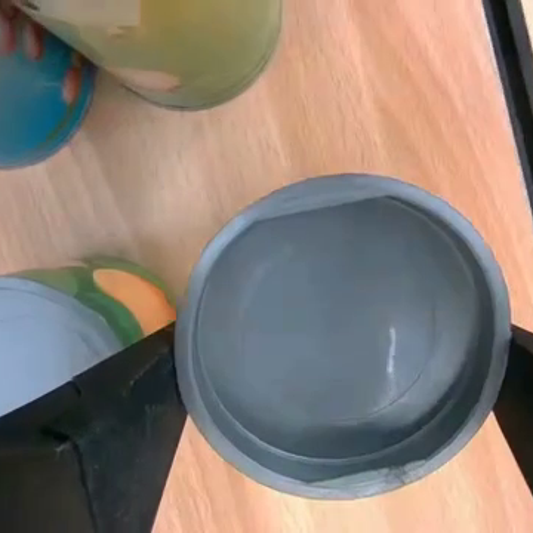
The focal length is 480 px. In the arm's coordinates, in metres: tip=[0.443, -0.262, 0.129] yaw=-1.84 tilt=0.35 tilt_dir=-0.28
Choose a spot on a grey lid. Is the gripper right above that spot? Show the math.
Grey lid: at (344, 323)
Going straight down, the gripper lands at: (353, 349)
Offset right in the image ≈ -0.002 m
Offset up in the image ≈ 0.007 m
Image right, in the arm's axes = (cos(yaw), sin(yaw)) = (cos(-1.84), sin(-1.84)) = (-0.266, -0.964)
Image up, in the arm's axes = (-sin(yaw), cos(yaw)) = (0.964, -0.266)
Move = offset right · image right + offset up · image up = -0.002 · (-0.266, -0.964) + 0.007 · (0.964, -0.266) = (0.007, 0.000) m
Goal = tip + move = (0.443, -0.262) + (0.007, 0.000) = (0.450, -0.262) m
Distance to move = √(0.007² + 0.000²) = 0.007 m
Lined up (within 0.02 m)? 0.007 < 0.02, so yes
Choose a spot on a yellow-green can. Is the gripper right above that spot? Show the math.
Yellow-green can: at (185, 49)
Going straight down, the gripper lands at: (353, 349)
Offset right in the image ≈ -0.039 m
Offset up in the image ≈ 0.071 m
Image right, in the arm's axes = (cos(yaw), sin(yaw)) = (cos(-1.84), sin(-1.84)) = (-0.266, -0.964)
Image up, in the arm's axes = (-sin(yaw), cos(yaw)) = (0.964, -0.266)
Move = offset right · image right + offset up · image up = -0.039 · (-0.266, -0.964) + 0.071 · (0.964, -0.266) = (0.079, 0.019) m
Goal = tip + move = (0.443, -0.262) + (0.079, 0.019) = (0.522, -0.243) m
Distance to move = √(0.079² + 0.019²) = 0.081 m
Lined up (within 0.02 m)? 0.081 ≥ 0.02, so no
